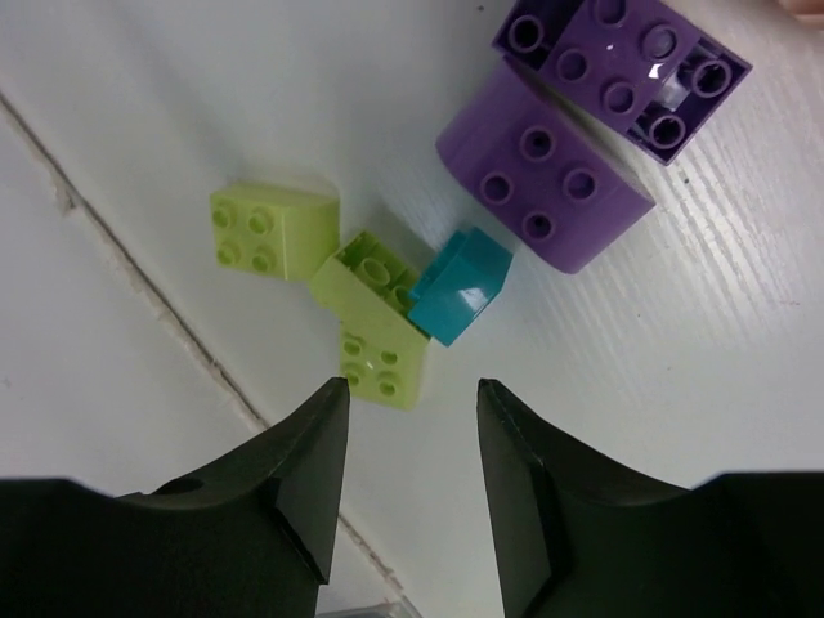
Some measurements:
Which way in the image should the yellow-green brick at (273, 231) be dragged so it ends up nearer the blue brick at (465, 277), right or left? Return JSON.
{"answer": "right"}
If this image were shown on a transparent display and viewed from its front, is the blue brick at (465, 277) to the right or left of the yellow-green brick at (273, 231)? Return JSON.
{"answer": "right"}
